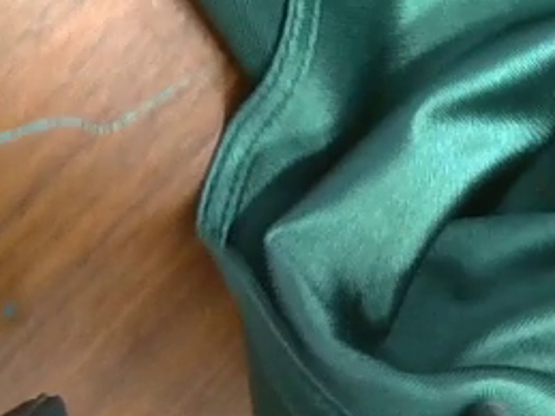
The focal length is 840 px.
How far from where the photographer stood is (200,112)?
17.4 centimetres

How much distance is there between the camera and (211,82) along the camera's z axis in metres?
0.172

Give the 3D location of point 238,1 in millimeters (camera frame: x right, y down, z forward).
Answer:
(-7, -39, 164)

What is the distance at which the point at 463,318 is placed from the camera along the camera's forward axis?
0.173m

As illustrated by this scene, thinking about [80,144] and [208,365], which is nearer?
[80,144]

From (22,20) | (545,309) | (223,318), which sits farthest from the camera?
(223,318)

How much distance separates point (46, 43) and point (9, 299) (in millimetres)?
50

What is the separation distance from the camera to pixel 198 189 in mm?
180

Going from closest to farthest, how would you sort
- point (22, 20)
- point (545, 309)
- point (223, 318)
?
point (22, 20), point (545, 309), point (223, 318)

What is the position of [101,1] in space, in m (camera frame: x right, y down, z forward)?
(-0.031, -0.037, 0.154)

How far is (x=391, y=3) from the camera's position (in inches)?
6.93

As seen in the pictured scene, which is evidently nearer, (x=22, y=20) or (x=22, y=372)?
(x=22, y=20)

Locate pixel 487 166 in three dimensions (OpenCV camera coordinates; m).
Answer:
(0.048, -0.009, 0.189)

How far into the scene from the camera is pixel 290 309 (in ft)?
0.552

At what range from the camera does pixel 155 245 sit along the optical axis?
0.179m

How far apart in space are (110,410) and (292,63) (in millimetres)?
87

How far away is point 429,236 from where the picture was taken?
7.28 inches

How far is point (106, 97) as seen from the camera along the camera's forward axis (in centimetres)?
16.1

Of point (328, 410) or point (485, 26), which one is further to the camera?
point (485, 26)

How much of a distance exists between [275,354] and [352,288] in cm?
2.3

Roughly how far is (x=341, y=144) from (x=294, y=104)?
0.58 inches

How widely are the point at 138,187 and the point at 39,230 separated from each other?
0.021 meters

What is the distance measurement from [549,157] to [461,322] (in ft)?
0.169
